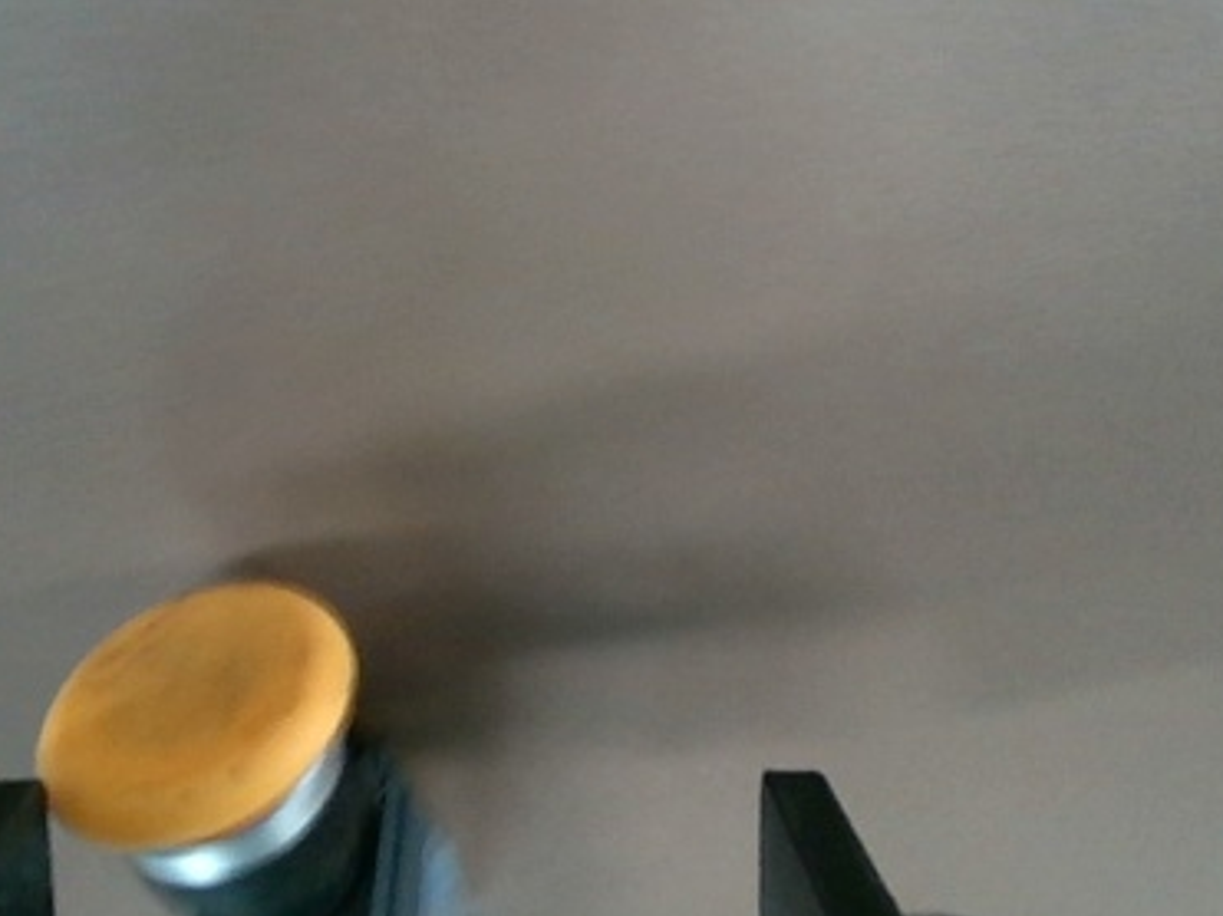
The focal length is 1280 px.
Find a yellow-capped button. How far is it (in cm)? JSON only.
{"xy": [186, 726], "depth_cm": 15.2}
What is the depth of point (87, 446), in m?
0.169
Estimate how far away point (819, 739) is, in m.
0.182
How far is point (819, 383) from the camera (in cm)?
15.9
